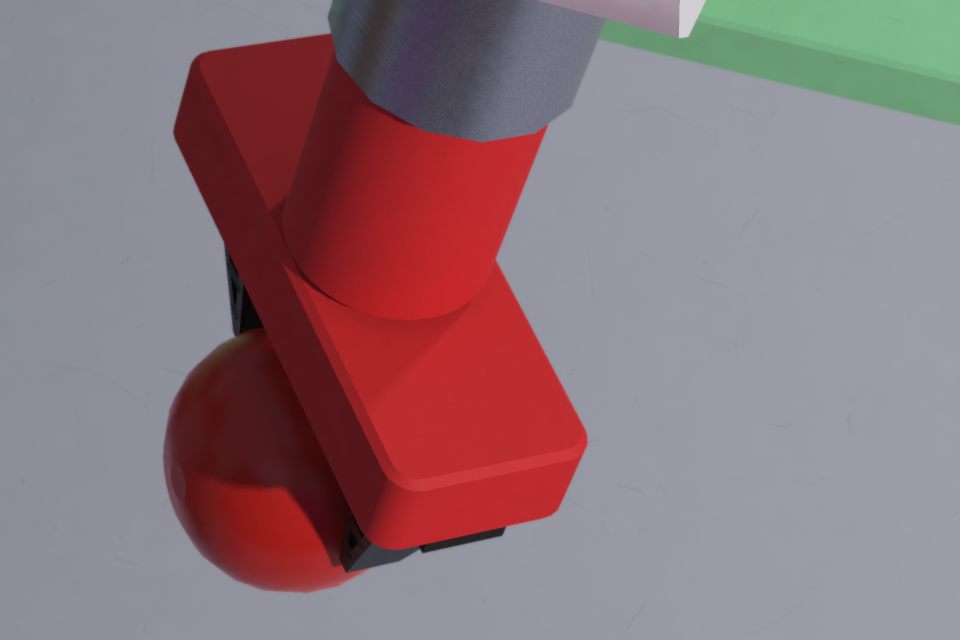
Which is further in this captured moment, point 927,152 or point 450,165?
point 927,152

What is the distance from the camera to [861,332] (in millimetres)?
2249

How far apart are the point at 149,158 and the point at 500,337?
1509 mm

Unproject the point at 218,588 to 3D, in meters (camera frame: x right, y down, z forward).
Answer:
(-0.160, 0.165, 2.145)

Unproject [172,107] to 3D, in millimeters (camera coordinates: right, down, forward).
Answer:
(-205, -142, 2329)

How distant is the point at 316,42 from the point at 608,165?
1453mm

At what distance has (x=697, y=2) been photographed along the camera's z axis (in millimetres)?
732

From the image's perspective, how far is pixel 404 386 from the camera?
31.56 inches

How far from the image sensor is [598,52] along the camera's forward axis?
7.738 ft

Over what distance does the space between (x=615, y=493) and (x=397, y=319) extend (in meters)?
1.383

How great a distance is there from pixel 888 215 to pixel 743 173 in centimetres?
9.9

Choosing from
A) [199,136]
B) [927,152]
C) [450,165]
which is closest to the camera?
[450,165]

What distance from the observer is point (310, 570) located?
0.868 m

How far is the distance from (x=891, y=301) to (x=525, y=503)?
1.474 metres

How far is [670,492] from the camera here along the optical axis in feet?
7.170

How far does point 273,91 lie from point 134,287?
1416 millimetres

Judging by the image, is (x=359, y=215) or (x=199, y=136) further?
(x=199, y=136)

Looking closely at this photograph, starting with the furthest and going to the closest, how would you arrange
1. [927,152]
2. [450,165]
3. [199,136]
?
1. [927,152]
2. [199,136]
3. [450,165]

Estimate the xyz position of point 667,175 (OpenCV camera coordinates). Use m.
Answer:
(0.124, -0.095, 2.308)

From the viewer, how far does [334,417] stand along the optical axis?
2.646ft

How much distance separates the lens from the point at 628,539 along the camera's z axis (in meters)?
2.168

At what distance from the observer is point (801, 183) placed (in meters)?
2.307
